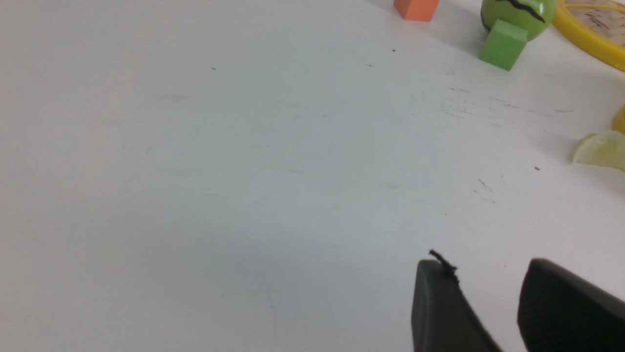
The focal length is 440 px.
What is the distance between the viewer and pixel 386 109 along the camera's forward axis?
366 mm

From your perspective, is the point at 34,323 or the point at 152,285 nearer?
the point at 34,323

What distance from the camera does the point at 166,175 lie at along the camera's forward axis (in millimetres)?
263

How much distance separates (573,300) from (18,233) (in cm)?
23.4

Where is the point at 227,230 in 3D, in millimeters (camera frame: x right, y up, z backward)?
(-49, -27, -244)

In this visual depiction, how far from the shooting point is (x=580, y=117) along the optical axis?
431 mm

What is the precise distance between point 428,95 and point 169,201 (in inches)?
9.95

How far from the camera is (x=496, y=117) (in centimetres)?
39.6

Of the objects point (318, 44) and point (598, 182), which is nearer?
point (598, 182)

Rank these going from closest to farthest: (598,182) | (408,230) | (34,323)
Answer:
(34,323)
(408,230)
(598,182)

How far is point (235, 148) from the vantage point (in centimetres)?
29.3

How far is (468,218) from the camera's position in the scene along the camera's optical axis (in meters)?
0.294

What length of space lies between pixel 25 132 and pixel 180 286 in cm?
14.2

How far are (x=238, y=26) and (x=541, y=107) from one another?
11.72 inches

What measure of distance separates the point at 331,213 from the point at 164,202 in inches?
3.85

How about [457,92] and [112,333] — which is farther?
[457,92]

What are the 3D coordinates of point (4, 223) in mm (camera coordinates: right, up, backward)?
(-153, -21, -218)

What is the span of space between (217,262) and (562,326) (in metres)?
0.169

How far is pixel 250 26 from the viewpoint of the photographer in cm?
41.3

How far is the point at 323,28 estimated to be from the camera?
444mm

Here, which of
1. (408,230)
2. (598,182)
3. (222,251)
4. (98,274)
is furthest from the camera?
(598,182)

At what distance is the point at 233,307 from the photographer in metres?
0.213

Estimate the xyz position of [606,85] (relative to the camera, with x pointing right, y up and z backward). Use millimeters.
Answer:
(328, 108, -499)
